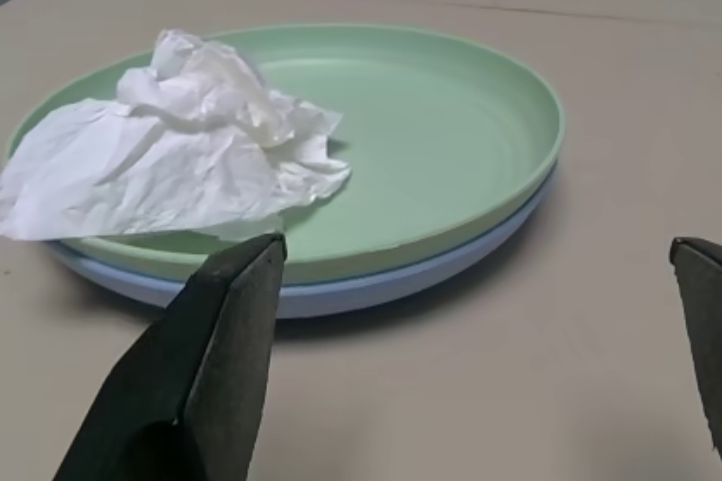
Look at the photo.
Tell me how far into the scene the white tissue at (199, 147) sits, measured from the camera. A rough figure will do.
19 centimetres.

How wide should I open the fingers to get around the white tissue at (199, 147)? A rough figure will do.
10 centimetres.

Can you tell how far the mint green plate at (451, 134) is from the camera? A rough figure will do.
26 centimetres.

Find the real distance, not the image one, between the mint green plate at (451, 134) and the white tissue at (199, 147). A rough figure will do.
10 centimetres.

